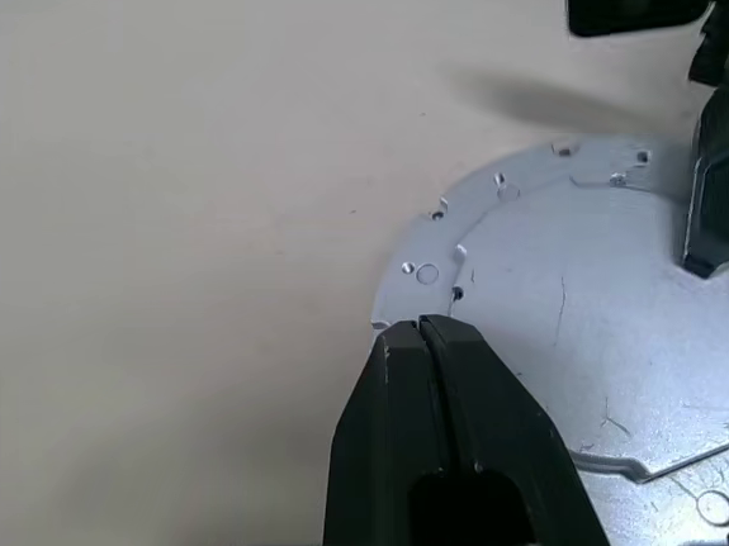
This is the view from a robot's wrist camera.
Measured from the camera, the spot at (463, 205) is 0.13m away.
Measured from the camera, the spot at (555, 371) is 0.10m away.
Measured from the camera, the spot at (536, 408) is 0.07m away.
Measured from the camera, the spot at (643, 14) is 0.14m away.
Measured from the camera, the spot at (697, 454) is 0.09m away.
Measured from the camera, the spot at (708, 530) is 0.08m away.
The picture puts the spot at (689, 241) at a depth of 0.11m.
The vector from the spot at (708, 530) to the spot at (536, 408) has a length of 0.05m.
